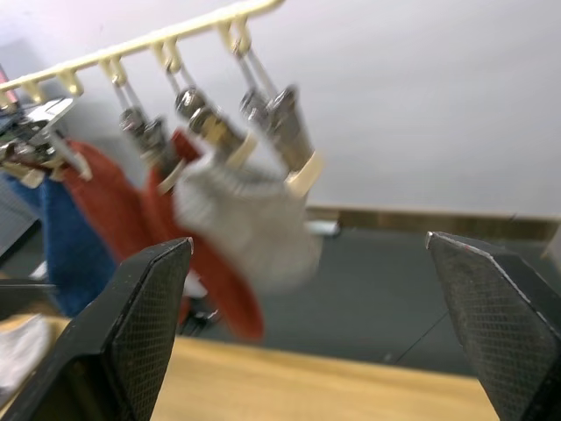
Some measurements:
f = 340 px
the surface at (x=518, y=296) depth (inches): 2.6
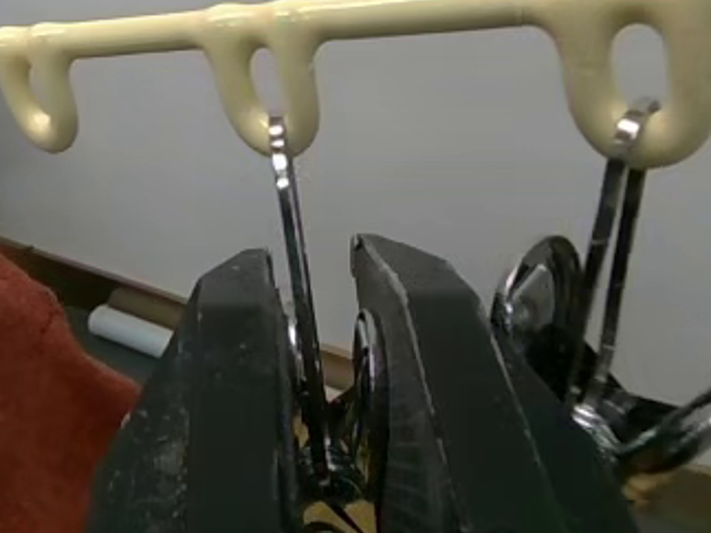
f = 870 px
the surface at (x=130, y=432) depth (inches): 2.8
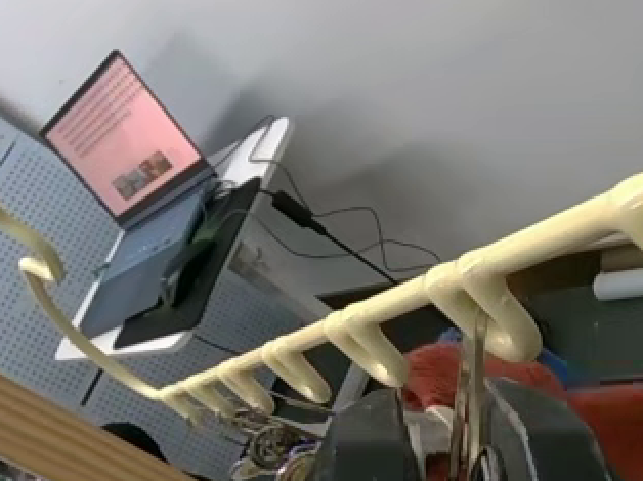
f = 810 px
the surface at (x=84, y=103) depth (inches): 58.8
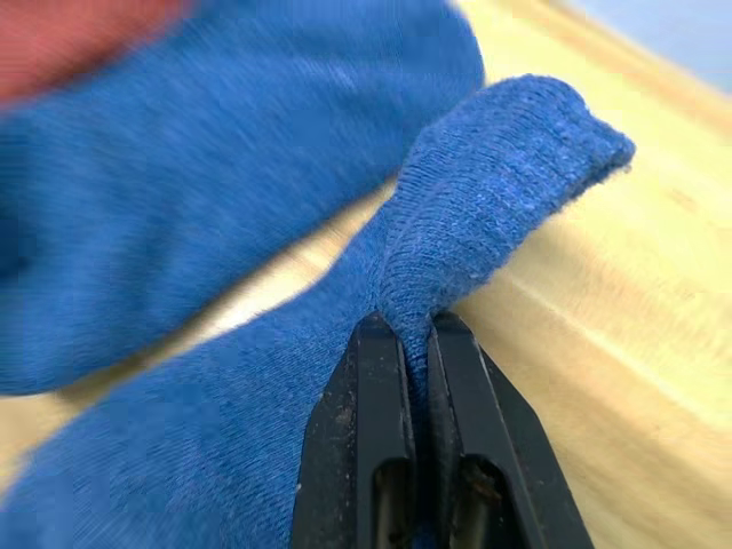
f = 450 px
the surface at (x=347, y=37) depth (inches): 5.9
